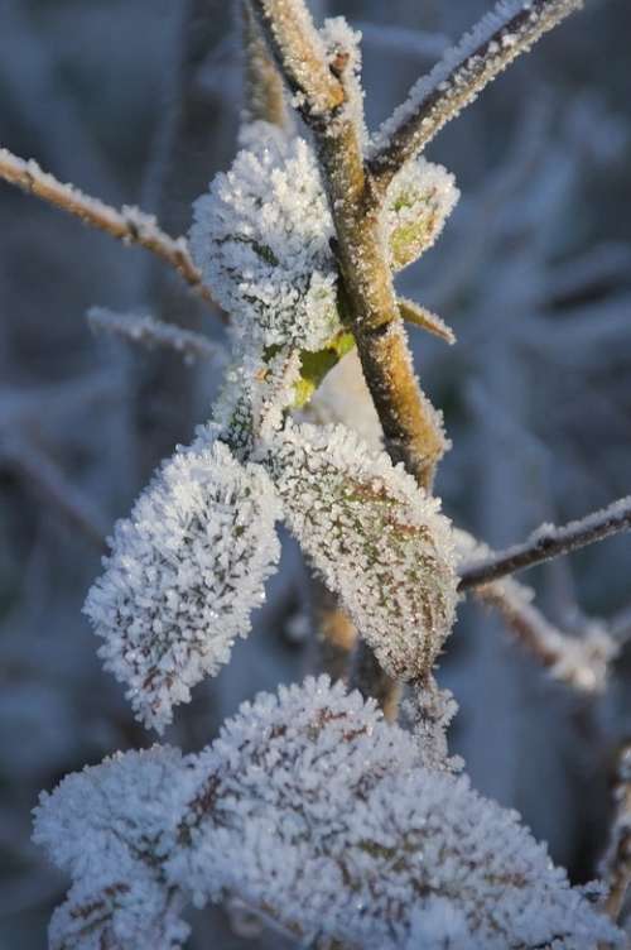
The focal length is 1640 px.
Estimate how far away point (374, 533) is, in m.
0.19
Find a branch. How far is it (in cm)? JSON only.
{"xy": [356, 228], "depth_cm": 18.1}
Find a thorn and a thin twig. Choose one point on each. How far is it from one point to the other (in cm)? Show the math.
Thorn: at (425, 320), depth ≈ 20.1 cm
Thin twig: at (154, 334), depth ≈ 25.4 cm
Gap in the image plane ≈ 3.8 cm
Depth gap = 25.4 - 20.1 = 5.3 cm
Straight-line distance = √(gap in the image plane² + depth gap²) = √(3.8² + 5.3²) = 6.5 cm
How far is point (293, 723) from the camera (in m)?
0.19
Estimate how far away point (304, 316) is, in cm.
18.6
